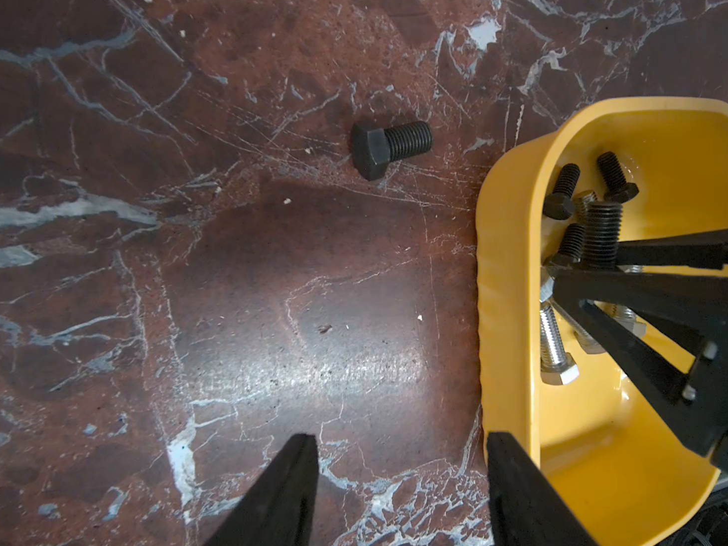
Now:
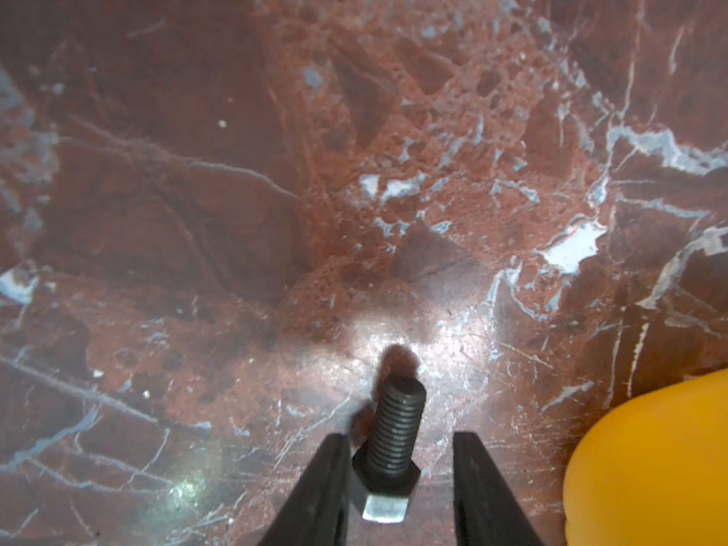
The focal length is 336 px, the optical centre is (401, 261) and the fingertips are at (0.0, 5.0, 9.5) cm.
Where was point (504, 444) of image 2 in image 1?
[438, 175]
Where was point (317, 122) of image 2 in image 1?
out of view
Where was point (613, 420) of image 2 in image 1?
[509, 157]
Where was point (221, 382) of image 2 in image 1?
[246, 45]
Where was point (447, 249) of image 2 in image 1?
[414, 2]
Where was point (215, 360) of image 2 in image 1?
[246, 24]
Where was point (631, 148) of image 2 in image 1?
out of view
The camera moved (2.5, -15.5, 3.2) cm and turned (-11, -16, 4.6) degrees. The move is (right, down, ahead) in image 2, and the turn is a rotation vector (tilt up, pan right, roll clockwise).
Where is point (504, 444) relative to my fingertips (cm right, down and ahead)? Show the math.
Match in image 1: (438, 175)
Lens distortion: small
Corrected for the turn = (438, 175) rotated by (11, 16, -4.6) degrees = (535, 84)
Shift in y = 84 - 444 = -360 px
Pixels from centre = 84 - 261 = -177 px
Depth = (focal length · move down - pixels from centre · move ahead) / shift = (336 · (-15.5) - (-177) · 3.2) / (-360) = (-5208 - (-566.4)) / (-360) = -4641.6 / (-360) = 12.9 cm
Right of the camera ≈ 4.0 cm
Down from the camera ≈ 6.6 cm
From the fingertips = (right, down, depth) - fingertips = (4.0, 6.6, 12.9) - (0.0, 5.0, 9.5) = (4.0, 1.6, 3.4) cm
Would the fingertips close on that exact spot? no
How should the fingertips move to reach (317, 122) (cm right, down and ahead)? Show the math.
Match in image 1: out of view, so can't triangulate
Depth by eye ≈ 9.3 cm
Right of the camera ≈ -2.3 cm
Down from the camera ≈ -3.6 cm
From the fingertips = (right, down, depth) - fingertips = (-2.3, -3.6, 9.3) - (0.0, 5.0, 9.5) = (-2.3, -8.6, -0.2) cm
Would the fingertips close on that exact spot? no
